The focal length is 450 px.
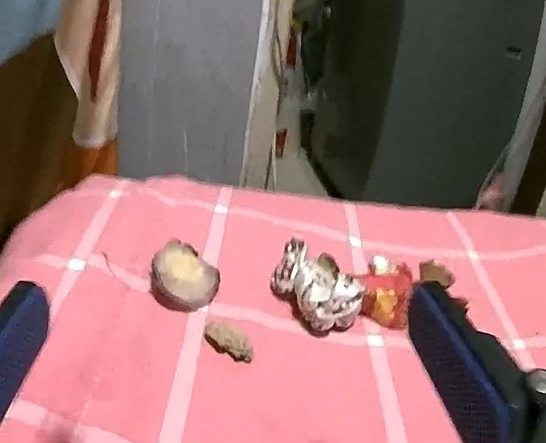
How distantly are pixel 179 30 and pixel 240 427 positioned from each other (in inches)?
22.34

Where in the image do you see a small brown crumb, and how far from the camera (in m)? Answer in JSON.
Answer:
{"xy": [230, 340], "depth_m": 0.225}

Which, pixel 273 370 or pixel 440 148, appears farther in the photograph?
pixel 440 148

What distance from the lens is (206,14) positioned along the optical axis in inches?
23.39

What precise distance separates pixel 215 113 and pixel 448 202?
0.883 meters

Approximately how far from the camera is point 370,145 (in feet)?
3.852

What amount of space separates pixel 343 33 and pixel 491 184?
66.8 cm

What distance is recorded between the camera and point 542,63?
3.510 feet

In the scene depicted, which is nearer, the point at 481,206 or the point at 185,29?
the point at 185,29

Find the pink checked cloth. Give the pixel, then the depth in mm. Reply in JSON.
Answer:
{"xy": [222, 434], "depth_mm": 182}

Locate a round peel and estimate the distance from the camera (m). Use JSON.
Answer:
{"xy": [184, 274], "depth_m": 0.242}

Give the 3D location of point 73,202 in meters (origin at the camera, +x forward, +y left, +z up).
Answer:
(0.312, 0.150, 0.011)

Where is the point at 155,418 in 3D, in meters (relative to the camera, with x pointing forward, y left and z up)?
(0.176, 0.048, -0.087)

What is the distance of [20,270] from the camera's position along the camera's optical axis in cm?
22.7

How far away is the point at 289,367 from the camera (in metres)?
0.228

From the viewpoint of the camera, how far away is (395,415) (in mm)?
208

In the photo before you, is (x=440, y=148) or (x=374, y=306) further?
(x=440, y=148)

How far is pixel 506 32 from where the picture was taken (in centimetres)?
103.7

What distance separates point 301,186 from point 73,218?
48.70 inches

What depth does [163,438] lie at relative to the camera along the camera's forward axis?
170 mm
